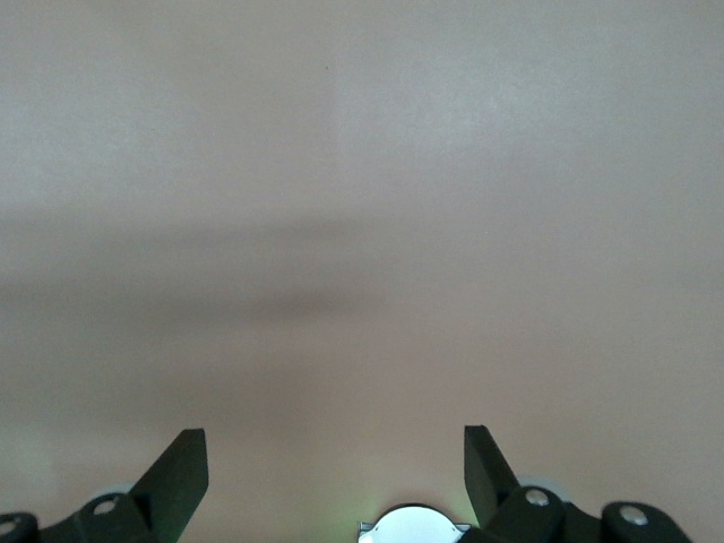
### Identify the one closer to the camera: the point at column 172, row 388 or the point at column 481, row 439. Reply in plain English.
Looks like the point at column 481, row 439.

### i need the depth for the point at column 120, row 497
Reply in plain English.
The depth is 0.108 m.

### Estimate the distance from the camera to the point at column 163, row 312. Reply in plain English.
The point at column 163, row 312 sits about 0.654 m away.

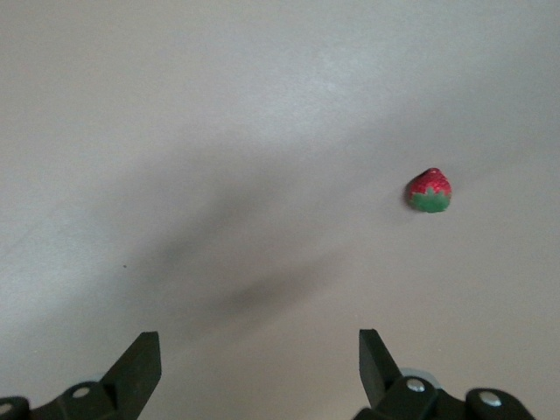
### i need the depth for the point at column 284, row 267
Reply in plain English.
The depth is 0.294 m.

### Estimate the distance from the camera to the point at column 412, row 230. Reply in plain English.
The point at column 412, row 230 sits about 0.294 m away.

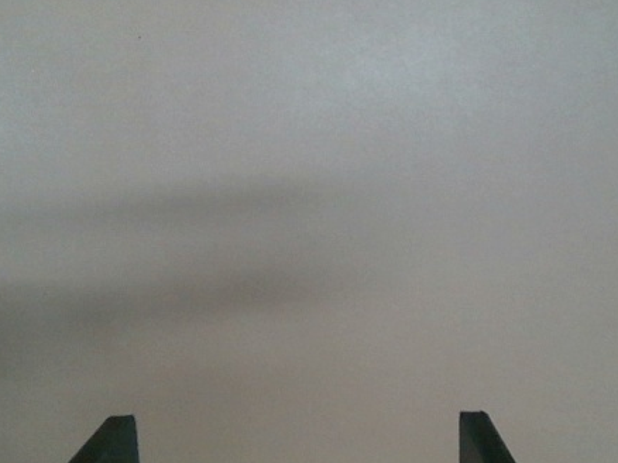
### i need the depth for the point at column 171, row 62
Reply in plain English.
The depth is 0.553 m.

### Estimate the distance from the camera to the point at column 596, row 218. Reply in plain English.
The point at column 596, row 218 sits about 0.580 m away.

